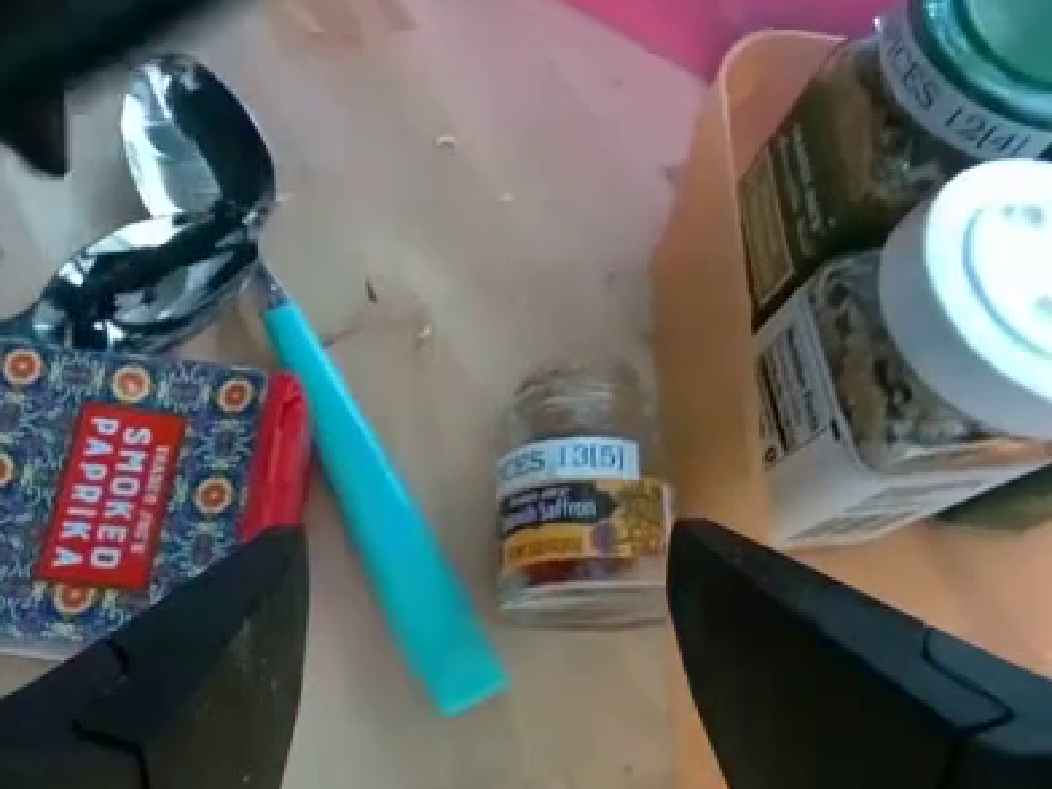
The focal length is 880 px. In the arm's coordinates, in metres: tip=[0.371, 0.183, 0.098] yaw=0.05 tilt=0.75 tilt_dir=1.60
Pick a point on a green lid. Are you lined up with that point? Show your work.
Green lid: pixel (1034, 28)
Spot straight below the gripper: (469, 671)
Error right in the picture ≈ 0.097 m
Error up in the picture ≈ 0.101 m
Picture right, in the arm's axes = (cos(yaw), sin(yaw)) = (cos(0.05), sin(0.05)) = (0.999, 0.050)
Picture up, in the arm's axes = (-sin(yaw), cos(yaw)) = (-0.050, 0.999)
Move = error right * picture right + error up * picture up = 0.097 * (0.999, 0.050) + 0.101 * (-0.050, 0.999) = (0.092, 0.106) m
New position = tip + move = (0.371, 0.183) + (0.092, 0.106) = (0.463, 0.289) m
Length of the move = sqrt(0.092^2 + 0.106^2) = 0.140 m
Lined up (within 0.02 m)? 0.140 >= 0.02, so no
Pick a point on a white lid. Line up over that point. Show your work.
White lid: pixel (1034, 288)
Spot straight below the gripper: (469, 671)
Error right in the picture ≈ 0.082 m
Error up in the picture ≈ 0.047 m
Picture right, in the arm's axes = (cos(yaw), sin(yaw)) = (cos(0.05), sin(0.05)) = (0.999, 0.050)
Picture up, in the arm's axes = (-sin(yaw), cos(yaw)) = (-0.050, 0.999)
Move = error right * picture right + error up * picture up = 0.082 * (0.999, 0.050) + 0.047 * (-0.050, 0.999) = (0.080, 0.051) m
New position = tip + move = (0.371, 0.183) + (0.080, 0.051) = (0.451, 0.234) m
Length of the move = sqrt(0.080^2 + 0.051^2) = 0.095 m
Lined up to begin with (within 0.02 m)? 0.095 >= 0.02, so no
